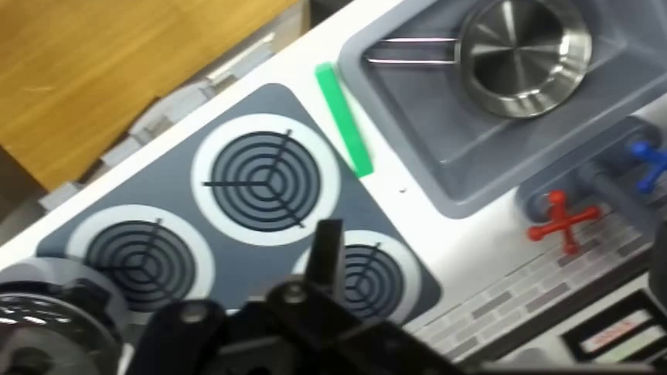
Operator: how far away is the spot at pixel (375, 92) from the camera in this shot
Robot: I'd say 44.1 centimeters.
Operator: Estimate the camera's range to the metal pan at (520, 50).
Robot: I'd estimate 48.7 centimeters.
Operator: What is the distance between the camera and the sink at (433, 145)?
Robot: The camera is 52.4 centimeters from the sink at (433, 145).
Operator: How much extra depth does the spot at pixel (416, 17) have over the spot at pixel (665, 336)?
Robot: My estimate is 21.0 centimeters.
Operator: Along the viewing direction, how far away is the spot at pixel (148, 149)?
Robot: 45.4 centimeters.
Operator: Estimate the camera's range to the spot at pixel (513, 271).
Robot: The camera is 51.5 centimeters from the spot at pixel (513, 271).
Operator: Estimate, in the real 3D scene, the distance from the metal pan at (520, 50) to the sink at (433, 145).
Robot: Roughly 11.6 centimeters in a straight line.
